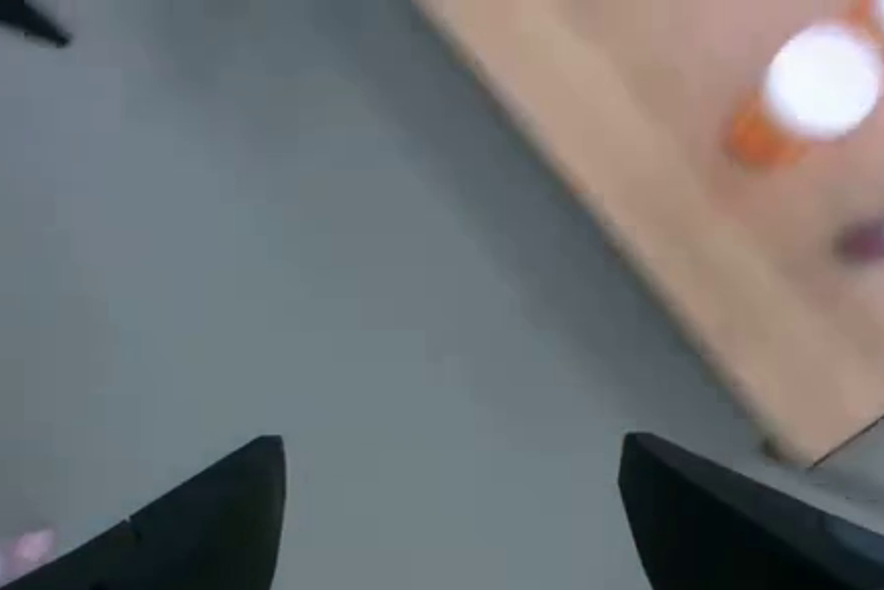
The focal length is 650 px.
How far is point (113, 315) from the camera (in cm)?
44.3
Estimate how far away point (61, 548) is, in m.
0.452
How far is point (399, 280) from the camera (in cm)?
41.2
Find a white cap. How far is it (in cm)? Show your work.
Pixel: (824, 83)
Edge pixels: (787, 43), (863, 119)
Size in pixels = √((863 − 787)² + (119 − 43)²) = 107 px
Actual size ≈ 4.4 cm
Distance = focal length × actual size ÷ size in pixels = 650 × 4.4 ÷ 107 = 26.7 cm
